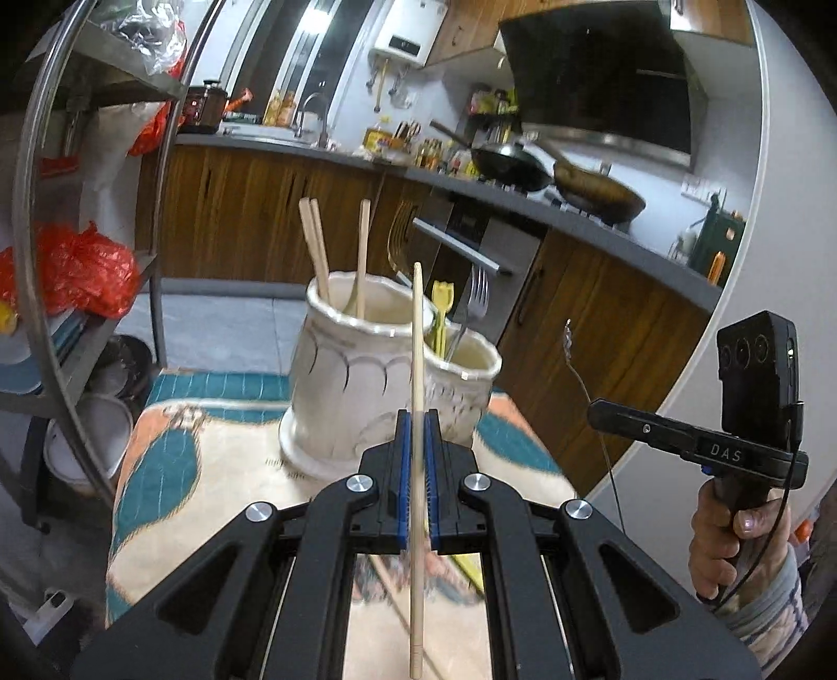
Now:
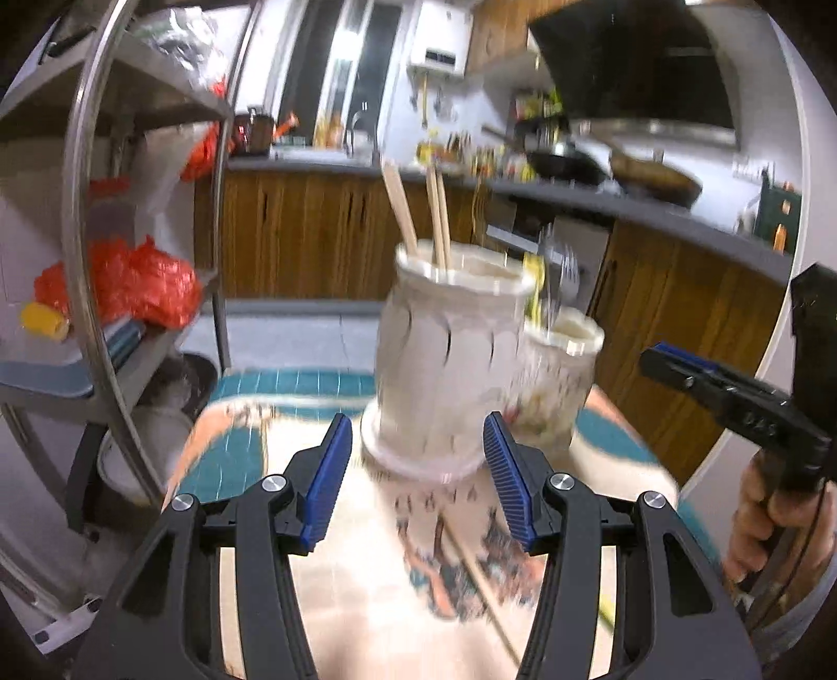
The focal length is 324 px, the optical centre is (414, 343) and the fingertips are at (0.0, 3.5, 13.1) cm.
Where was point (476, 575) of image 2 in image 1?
[377, 565]
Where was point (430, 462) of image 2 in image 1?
[338, 466]
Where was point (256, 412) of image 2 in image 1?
[189, 415]
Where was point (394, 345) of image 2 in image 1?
[304, 364]
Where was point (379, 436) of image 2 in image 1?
[294, 441]
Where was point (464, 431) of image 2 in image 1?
[365, 443]
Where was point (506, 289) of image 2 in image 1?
[399, 330]
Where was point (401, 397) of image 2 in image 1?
[311, 411]
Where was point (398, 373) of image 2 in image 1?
[308, 390]
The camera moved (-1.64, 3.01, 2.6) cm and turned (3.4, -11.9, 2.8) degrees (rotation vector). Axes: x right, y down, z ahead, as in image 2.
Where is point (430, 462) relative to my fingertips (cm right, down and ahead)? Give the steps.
In image 1: (338, 466)
Lens distortion: too large to triangulate
Estimated depth ~ 21.0 cm
Right of the camera ~ 1.1 cm
Down from the camera ~ 8.1 cm
From the fingertips = (right, down, depth) - fingertips = (1.1, 8.1, 21.0) - (0.0, 3.5, 13.1) = (1.1, 4.6, 7.9) cm
Would the fingertips close on that exact spot? no
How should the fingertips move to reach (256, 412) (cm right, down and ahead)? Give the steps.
In image 1: (189, 415)
Lens distortion: too large to triangulate
Estimated depth ~ 24.1 cm
Right of the camera ~ -13.2 cm
Down from the camera ~ 5.8 cm
From the fingertips = (right, down, depth) - fingertips = (-13.2, 5.8, 24.1) - (0.0, 3.5, 13.1) = (-13.2, 2.3, 11.0) cm
Would the fingertips close on that exact spot? no
